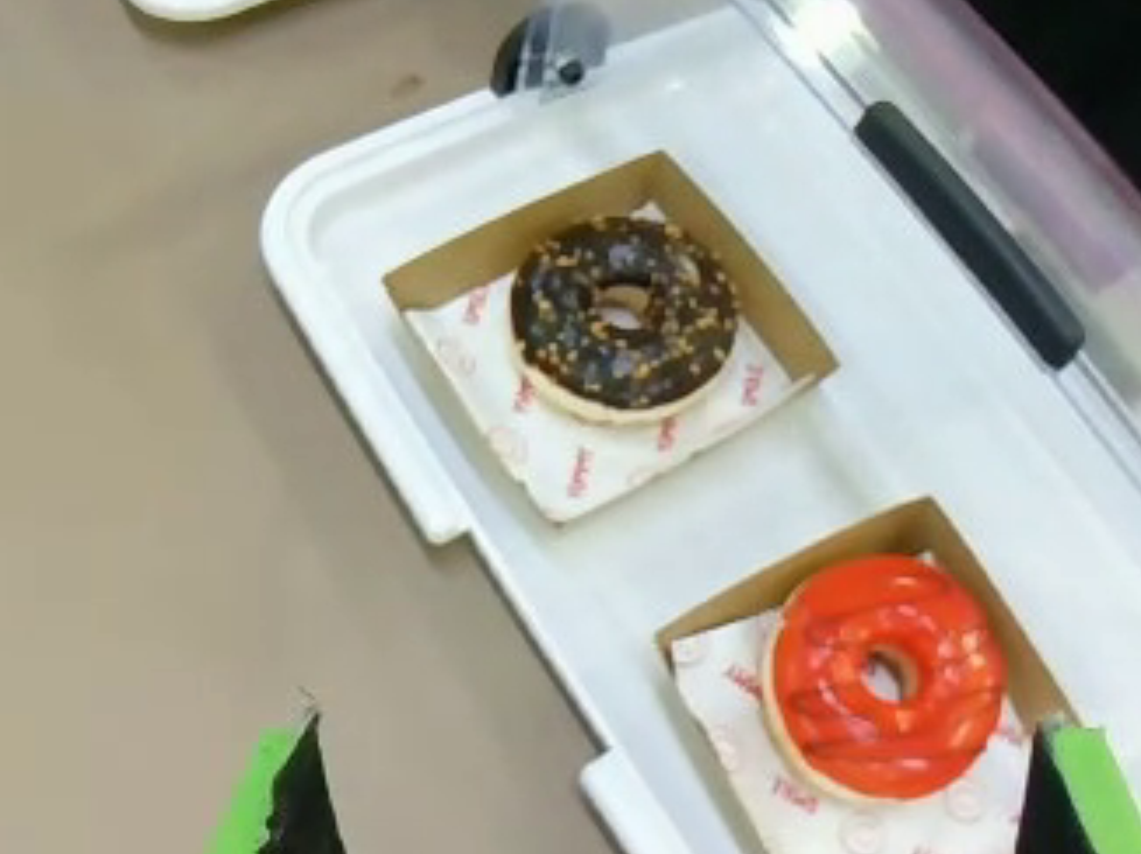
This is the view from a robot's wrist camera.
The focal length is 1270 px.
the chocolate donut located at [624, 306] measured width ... 0.09 m
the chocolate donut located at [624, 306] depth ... 0.51 m
